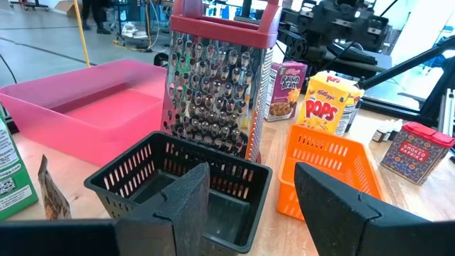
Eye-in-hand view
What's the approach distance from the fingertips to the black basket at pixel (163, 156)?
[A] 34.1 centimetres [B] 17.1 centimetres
[B] 17.1 centimetres
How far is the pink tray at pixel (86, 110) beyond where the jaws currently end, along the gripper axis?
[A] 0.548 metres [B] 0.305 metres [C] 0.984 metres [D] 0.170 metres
[B] 0.305 metres
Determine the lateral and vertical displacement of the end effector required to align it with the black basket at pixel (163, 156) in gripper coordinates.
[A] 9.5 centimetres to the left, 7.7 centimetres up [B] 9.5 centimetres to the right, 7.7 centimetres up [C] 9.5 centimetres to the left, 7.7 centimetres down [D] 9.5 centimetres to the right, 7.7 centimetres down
[C] 9.5 centimetres to the left, 7.7 centimetres down
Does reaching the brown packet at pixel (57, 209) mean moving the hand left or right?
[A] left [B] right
[A] left
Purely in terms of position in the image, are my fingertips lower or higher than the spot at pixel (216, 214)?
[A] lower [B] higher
[B] higher
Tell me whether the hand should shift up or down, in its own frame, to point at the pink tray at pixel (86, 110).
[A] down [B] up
[A] down
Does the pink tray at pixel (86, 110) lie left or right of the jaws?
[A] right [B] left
[B] left
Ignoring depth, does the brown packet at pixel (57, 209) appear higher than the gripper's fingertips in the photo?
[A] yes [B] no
[B] no
